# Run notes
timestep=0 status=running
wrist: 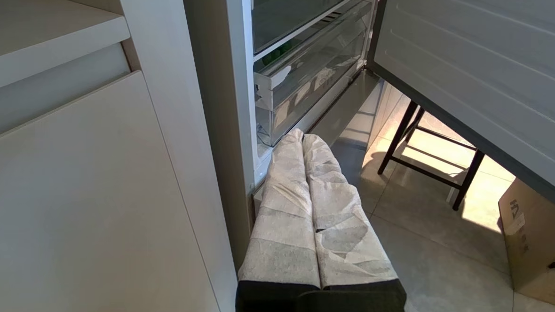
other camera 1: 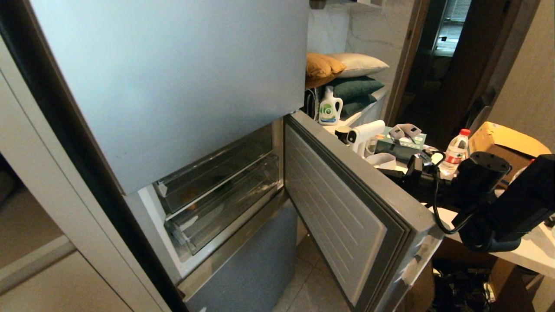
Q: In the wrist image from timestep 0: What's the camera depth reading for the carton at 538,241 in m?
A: 1.099 m
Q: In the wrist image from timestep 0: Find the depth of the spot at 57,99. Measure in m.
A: 0.238 m
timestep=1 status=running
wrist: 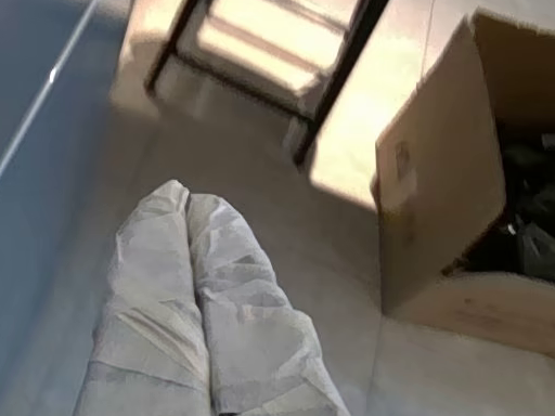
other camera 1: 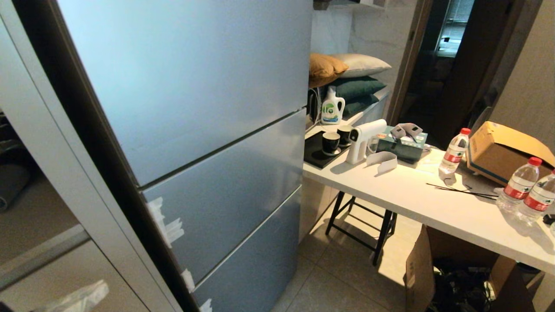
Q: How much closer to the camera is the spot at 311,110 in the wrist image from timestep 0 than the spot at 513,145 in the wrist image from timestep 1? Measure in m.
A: 1.054 m
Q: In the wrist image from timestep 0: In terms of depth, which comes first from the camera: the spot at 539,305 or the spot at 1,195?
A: the spot at 1,195
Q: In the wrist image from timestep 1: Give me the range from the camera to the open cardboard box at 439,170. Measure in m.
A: 1.484 m
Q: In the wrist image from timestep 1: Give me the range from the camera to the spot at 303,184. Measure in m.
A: 1.660 m
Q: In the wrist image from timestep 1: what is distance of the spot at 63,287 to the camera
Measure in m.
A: 1.306 m
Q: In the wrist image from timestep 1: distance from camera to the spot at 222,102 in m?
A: 1.701 m
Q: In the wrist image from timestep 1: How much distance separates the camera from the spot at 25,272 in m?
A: 0.859 m
